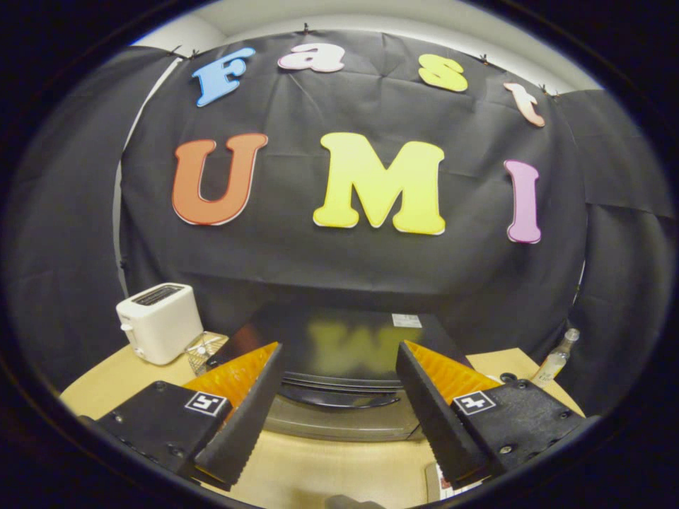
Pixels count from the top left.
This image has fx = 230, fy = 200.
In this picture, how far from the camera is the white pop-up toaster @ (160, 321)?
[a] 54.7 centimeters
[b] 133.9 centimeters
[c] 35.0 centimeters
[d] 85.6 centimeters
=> c
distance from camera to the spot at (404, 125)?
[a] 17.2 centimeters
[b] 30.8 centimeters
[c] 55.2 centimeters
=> c
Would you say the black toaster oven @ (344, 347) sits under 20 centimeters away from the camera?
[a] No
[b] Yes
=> a
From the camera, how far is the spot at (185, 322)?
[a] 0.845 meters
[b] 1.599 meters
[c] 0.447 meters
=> c
